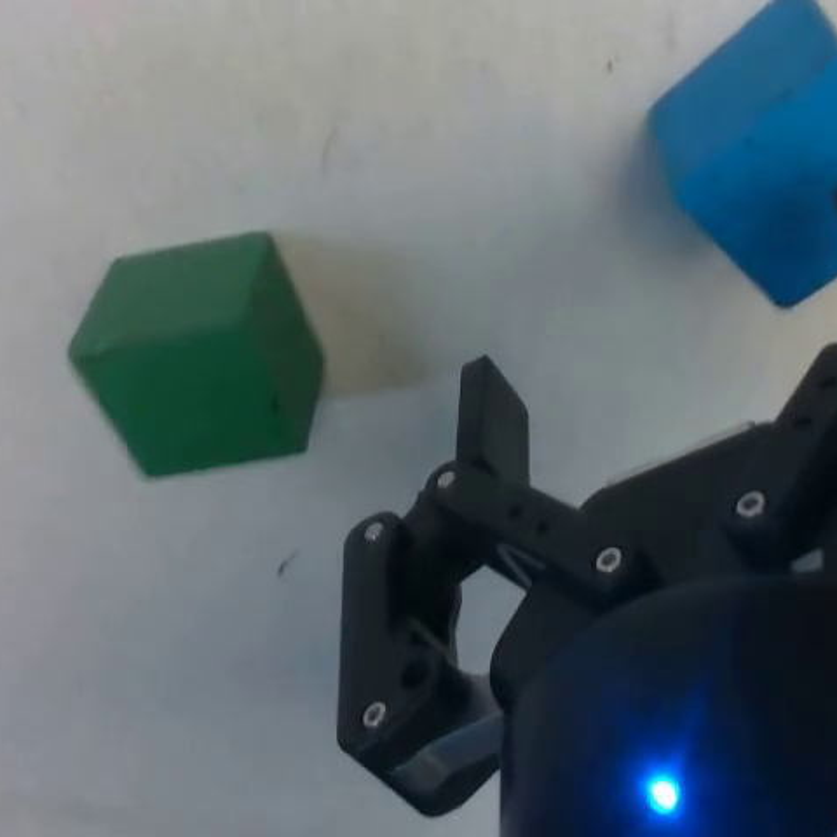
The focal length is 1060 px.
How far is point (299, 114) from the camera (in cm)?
29.2
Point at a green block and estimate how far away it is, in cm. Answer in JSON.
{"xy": [201, 354], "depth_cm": 28.4}
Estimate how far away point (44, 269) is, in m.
0.32
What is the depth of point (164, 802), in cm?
51.6
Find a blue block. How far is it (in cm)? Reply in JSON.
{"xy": [796, 147], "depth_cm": 24.4}
